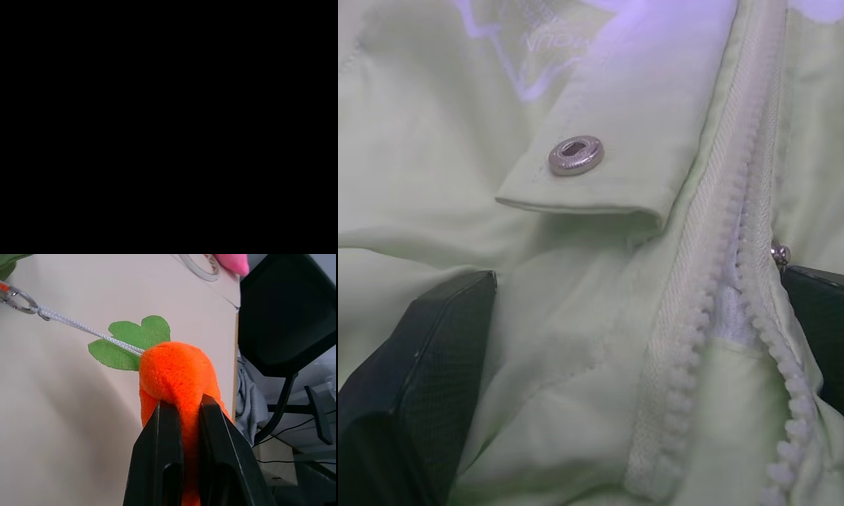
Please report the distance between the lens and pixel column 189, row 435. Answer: 7.2 cm
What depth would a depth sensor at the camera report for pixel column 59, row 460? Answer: 13.8 cm
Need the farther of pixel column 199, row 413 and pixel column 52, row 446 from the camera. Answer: pixel column 52, row 446
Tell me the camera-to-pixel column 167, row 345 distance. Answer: 9.3 cm
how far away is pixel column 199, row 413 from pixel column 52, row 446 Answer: 11.5 cm
